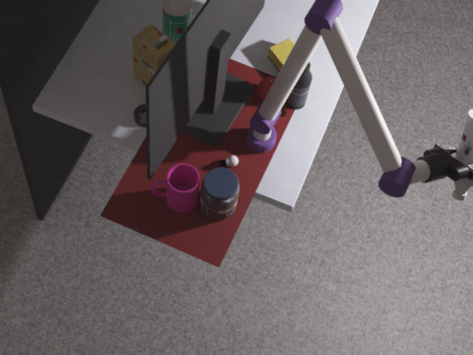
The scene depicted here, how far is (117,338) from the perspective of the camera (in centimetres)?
259.9

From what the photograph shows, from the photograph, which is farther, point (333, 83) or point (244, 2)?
point (333, 83)

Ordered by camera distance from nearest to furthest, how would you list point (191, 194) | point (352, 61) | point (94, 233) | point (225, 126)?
point (352, 61)
point (191, 194)
point (225, 126)
point (94, 233)

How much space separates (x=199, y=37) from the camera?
6.000 ft

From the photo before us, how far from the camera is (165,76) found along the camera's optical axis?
1727mm

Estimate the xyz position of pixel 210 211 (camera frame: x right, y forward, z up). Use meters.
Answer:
(-0.062, 2.002, -0.080)

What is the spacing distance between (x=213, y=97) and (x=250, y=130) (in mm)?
124

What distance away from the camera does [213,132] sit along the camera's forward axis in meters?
2.144

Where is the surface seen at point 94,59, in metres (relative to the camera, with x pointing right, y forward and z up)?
(-0.377, 2.234, 0.312)

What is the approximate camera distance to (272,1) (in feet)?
7.816

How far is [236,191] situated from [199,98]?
0.266 meters

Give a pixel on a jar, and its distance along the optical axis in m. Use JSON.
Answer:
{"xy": [219, 193], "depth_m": 1.946}

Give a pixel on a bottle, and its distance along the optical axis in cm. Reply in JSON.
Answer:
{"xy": [300, 90], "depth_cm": 213.3}

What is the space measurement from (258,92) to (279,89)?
0.966 feet

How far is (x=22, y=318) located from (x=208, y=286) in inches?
23.02

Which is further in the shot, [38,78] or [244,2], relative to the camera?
[38,78]

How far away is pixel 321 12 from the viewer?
163.3 centimetres

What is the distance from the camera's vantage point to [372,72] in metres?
3.174

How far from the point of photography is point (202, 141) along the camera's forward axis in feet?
7.008
